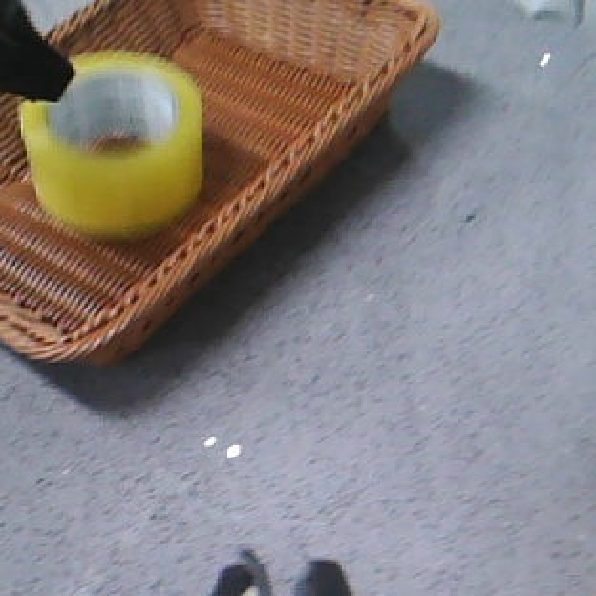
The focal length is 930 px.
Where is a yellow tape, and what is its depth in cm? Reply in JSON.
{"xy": [127, 188], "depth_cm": 56.0}
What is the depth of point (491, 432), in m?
0.481
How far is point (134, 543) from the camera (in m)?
0.475
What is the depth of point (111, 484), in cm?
49.9
